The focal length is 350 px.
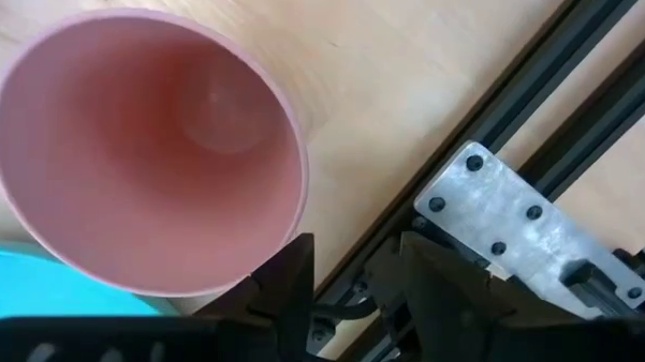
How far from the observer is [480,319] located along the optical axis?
60 mm

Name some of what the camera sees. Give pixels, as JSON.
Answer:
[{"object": "empty cup", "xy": [150, 142]}]

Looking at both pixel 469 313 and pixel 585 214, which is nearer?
pixel 469 313

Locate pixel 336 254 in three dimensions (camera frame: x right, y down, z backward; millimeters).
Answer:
(9, 49, -232)

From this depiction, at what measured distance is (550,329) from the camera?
45 mm

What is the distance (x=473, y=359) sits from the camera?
63 mm

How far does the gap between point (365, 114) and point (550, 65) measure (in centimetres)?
9.9

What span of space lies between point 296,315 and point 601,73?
22.0 cm

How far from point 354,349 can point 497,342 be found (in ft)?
0.68

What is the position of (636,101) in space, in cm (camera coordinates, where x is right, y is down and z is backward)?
(17.4, -4.4, -19.1)

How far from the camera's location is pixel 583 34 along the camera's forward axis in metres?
0.18

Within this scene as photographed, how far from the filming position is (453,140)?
0.20m

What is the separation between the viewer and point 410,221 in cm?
20.6

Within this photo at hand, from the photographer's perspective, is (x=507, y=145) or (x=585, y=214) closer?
(x=507, y=145)

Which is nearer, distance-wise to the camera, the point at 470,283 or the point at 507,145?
the point at 470,283

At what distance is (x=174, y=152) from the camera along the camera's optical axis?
0.17 meters

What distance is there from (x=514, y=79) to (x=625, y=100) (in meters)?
0.06

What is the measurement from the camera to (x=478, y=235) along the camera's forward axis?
19.8 cm
